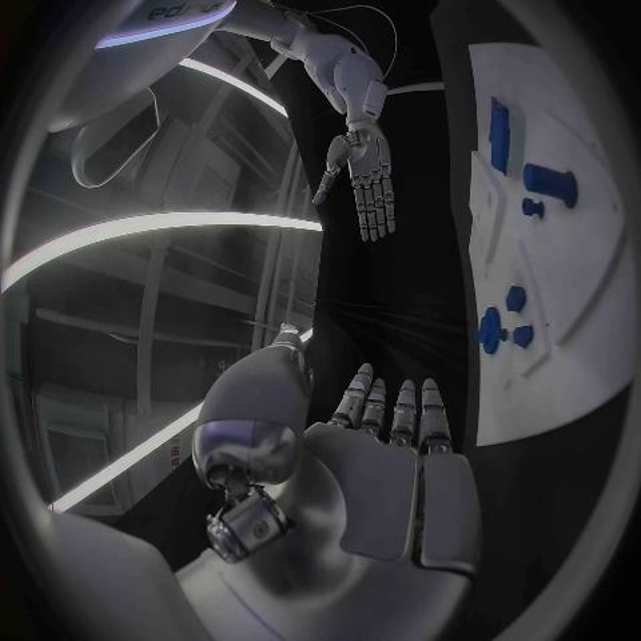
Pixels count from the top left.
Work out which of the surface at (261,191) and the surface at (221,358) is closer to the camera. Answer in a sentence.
Comparing the surface at (261,191) and the surface at (221,358), the smaller distance from the camera belongs to the surface at (221,358).
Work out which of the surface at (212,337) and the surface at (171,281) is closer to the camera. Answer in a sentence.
Comparing the surface at (212,337) and the surface at (171,281), the smaller distance from the camera belongs to the surface at (171,281).
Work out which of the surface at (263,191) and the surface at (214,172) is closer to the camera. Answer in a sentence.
Comparing the surface at (263,191) and the surface at (214,172), the smaller distance from the camera belongs to the surface at (214,172).
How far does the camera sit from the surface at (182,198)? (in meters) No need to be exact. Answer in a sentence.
The distance from the camera to the surface at (182,198) is 1.6 meters.
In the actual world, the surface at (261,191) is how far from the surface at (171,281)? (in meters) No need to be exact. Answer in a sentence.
The Euclidean distance from the surface at (261,191) to the surface at (171,281) measures 1.8 meters.
